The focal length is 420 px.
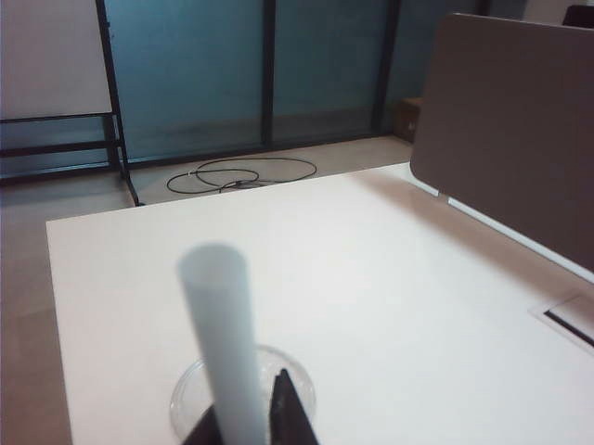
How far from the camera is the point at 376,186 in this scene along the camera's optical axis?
922 mm

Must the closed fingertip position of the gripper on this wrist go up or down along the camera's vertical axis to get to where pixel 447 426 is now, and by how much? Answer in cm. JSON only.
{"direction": "down", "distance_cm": 16.5}

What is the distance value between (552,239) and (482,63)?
311 mm

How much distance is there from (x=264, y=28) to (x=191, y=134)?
799 mm

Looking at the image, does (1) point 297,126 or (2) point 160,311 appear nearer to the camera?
(2) point 160,311

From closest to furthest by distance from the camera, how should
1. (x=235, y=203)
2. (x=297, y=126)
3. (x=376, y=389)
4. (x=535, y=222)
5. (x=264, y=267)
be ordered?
(x=376, y=389) < (x=264, y=267) < (x=535, y=222) < (x=235, y=203) < (x=297, y=126)

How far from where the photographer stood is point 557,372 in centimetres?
48.6

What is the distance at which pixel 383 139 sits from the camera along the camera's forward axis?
3416 millimetres

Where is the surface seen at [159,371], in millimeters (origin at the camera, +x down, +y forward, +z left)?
(161, 453, 153)

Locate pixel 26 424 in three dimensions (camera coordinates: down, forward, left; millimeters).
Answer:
(522, 1080, 709)

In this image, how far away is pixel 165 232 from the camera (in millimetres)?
702

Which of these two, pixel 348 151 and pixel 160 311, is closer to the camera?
pixel 160 311

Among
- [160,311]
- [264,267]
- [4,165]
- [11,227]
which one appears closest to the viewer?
[160,311]

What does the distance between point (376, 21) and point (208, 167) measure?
157.9 cm

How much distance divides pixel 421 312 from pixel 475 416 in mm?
156

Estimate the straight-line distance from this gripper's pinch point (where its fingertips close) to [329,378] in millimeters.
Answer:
389

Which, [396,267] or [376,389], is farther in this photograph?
[396,267]

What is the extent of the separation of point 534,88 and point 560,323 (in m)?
0.346

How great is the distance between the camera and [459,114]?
2.535ft

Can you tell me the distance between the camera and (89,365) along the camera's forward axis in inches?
17.92

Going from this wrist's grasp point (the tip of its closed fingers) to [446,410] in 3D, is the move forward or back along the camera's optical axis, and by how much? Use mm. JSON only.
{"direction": "forward", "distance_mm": 337}

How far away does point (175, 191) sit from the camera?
2.367 metres

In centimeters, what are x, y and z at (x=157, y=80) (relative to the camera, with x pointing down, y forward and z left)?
(-81.6, 245.1, 83.8)

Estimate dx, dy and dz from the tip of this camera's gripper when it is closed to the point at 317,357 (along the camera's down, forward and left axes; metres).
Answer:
(0.119, 0.389, -0.027)

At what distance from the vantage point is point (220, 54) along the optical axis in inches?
100.87

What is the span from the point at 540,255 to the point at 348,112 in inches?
105.63

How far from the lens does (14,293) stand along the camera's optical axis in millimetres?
1522
